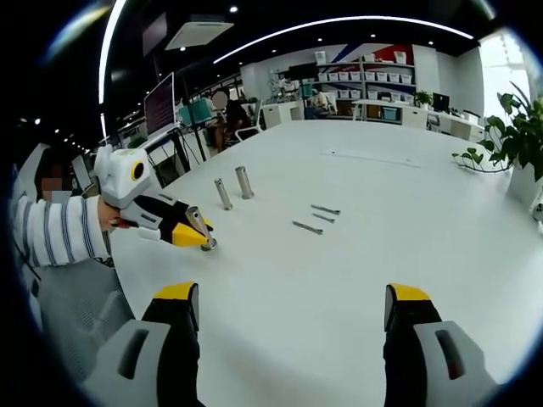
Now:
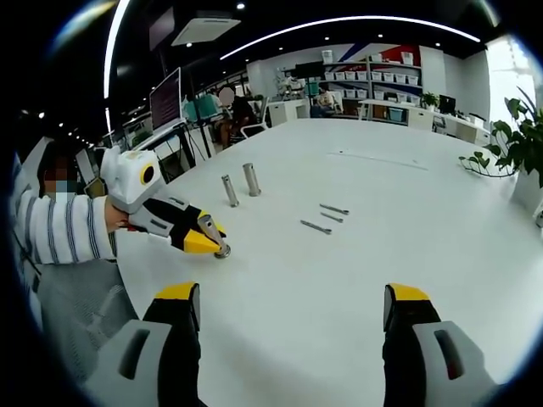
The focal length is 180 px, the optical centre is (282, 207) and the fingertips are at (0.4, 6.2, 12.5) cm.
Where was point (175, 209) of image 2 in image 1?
[164, 205]
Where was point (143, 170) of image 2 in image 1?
[134, 165]
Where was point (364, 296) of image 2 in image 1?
[358, 295]
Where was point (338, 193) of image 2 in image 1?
[331, 194]
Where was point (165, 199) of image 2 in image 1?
[155, 196]
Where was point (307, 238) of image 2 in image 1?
[300, 239]
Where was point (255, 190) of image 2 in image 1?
[248, 193]
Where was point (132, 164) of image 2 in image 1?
[124, 160]
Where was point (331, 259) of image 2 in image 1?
[323, 258]
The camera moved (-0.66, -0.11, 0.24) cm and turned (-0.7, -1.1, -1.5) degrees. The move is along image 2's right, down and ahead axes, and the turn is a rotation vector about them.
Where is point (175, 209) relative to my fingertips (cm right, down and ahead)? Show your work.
In image 1: (164, 205)
Lens distortion: too large to triangulate
Estimated depth ~ 21.3 cm
Right of the camera ~ -14.6 cm
Down from the camera ~ 0.4 cm
Offset = (right, down, depth) - fingertips = (-14.6, 0.4, 21.3) - (0.4, 6.2, 12.5) = (-15.0, -5.8, 8.8) cm
Between the fingers? no
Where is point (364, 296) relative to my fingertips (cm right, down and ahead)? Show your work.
In image 1: (358, 295)
Lens distortion: too large to triangulate
Estimated depth ~ 15.8 cm
Right of the camera ~ 8.5 cm
Down from the camera ~ 9.4 cm
Offset = (right, down, depth) - fingertips = (8.5, 9.4, 15.8) - (0.4, 6.2, 12.5) = (8.1, 3.2, 3.3) cm
Between the fingers? no
